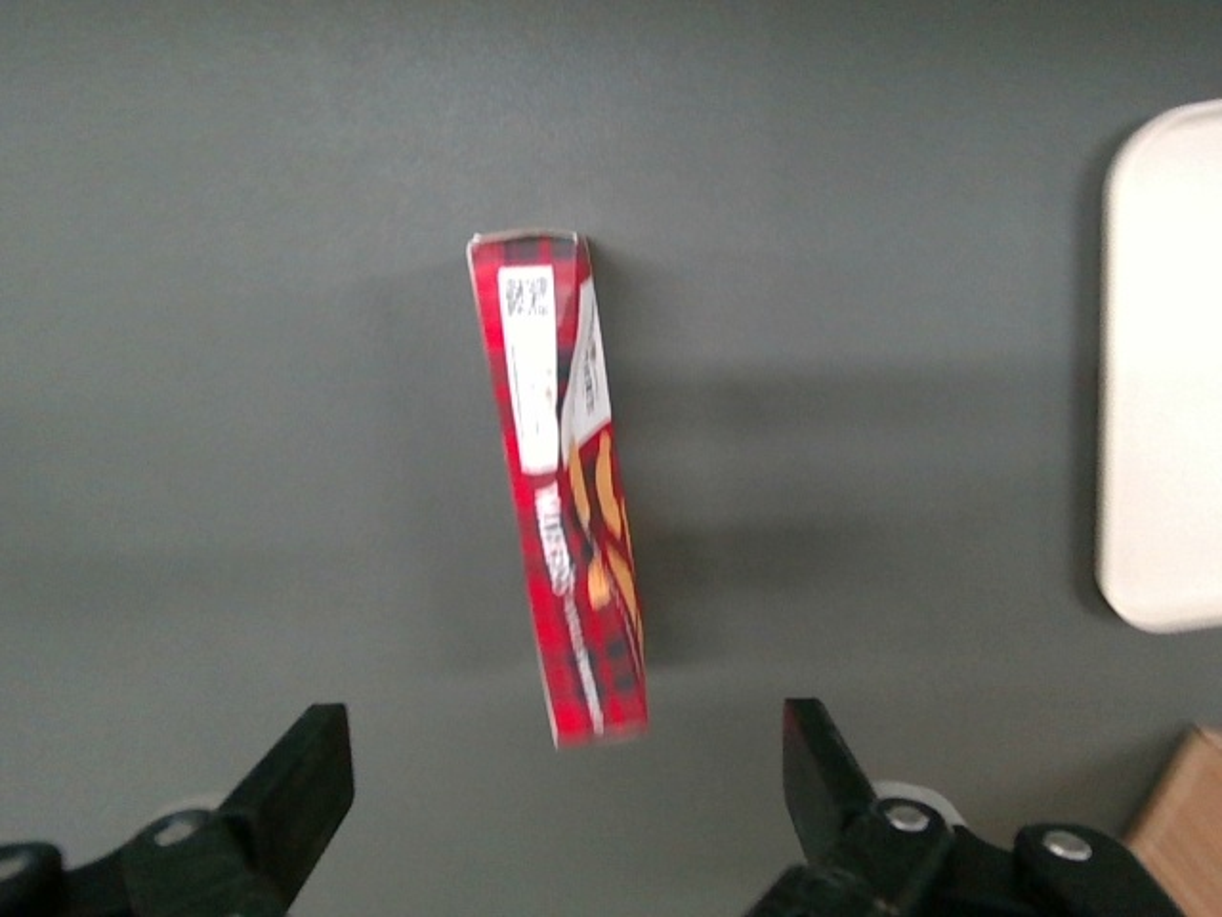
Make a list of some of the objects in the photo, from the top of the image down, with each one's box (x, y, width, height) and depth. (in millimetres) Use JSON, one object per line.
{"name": "white plastic tray", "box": [1098, 101, 124, 531], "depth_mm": 395}
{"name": "red snack box", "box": [468, 231, 179, 516], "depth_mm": 264}

